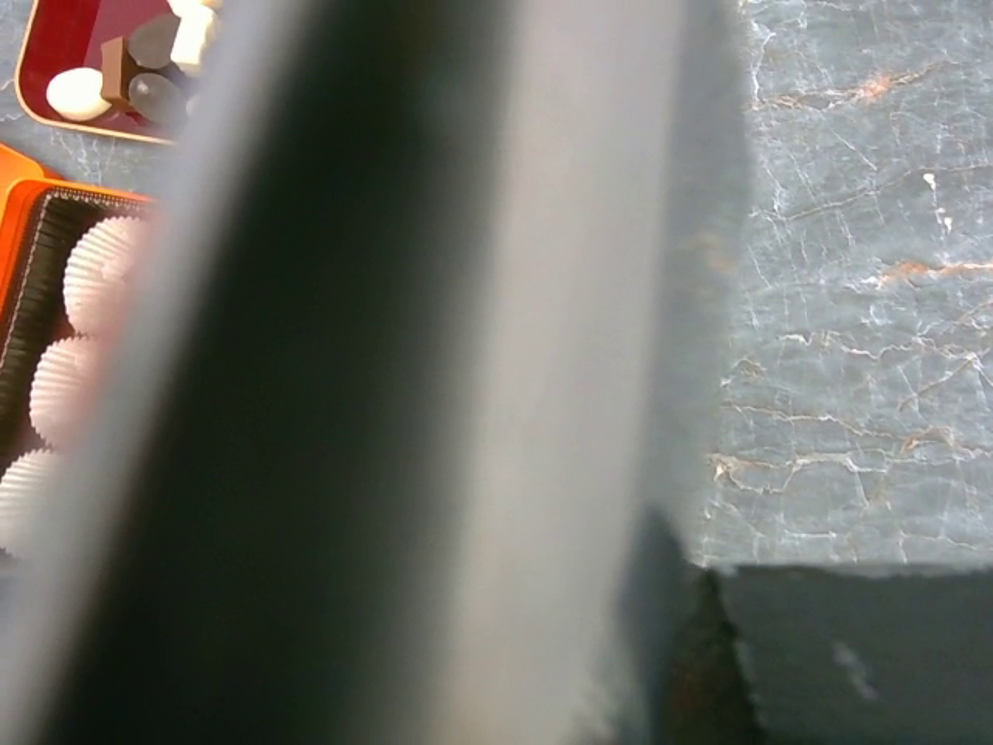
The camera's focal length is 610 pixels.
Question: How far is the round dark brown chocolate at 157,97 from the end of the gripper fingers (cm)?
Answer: 32.3 cm.

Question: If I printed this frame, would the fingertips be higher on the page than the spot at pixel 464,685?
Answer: Yes.

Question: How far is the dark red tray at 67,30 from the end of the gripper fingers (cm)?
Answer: 40.4 cm.

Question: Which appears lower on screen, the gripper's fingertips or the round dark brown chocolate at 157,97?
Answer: The gripper's fingertips.

